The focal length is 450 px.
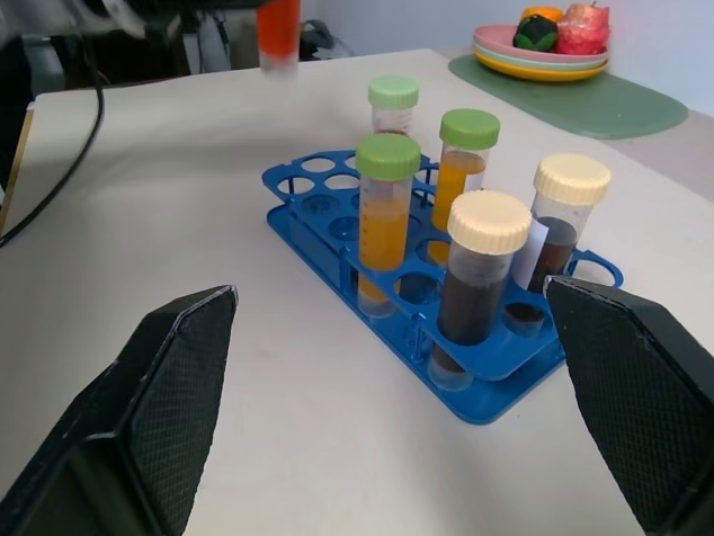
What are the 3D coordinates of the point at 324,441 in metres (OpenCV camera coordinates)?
(-0.017, 0.091, 0.231)

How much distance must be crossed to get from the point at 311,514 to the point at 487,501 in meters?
0.08

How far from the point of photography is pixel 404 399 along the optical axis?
0.828 ft

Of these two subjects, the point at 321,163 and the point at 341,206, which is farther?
the point at 321,163

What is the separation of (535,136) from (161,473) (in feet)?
1.77

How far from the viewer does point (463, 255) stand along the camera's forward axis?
194mm

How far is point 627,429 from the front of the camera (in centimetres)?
7.3

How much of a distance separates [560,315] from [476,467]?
156 millimetres

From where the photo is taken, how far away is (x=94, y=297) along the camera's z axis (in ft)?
1.00

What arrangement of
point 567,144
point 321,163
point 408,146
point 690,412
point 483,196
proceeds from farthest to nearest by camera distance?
point 567,144, point 321,163, point 408,146, point 483,196, point 690,412

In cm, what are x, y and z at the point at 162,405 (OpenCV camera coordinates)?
(-2.9, 2.0, 6.5)

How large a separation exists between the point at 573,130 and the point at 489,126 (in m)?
0.34

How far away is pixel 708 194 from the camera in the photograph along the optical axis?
16.66 inches

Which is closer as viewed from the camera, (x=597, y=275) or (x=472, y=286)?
(x=472, y=286)

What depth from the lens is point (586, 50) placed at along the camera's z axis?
2.085ft

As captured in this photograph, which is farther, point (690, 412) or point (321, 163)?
point (321, 163)

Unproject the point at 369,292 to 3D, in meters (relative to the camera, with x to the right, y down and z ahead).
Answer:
(0.008, 0.015, 0.281)

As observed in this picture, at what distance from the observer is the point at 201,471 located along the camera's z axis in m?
0.08

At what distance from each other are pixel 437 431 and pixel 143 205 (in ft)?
1.02

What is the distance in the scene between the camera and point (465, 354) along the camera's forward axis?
0.22 metres

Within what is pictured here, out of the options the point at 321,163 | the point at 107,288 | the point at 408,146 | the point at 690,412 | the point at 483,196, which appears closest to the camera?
the point at 690,412

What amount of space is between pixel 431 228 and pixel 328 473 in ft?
0.54

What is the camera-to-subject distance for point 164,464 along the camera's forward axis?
65 mm
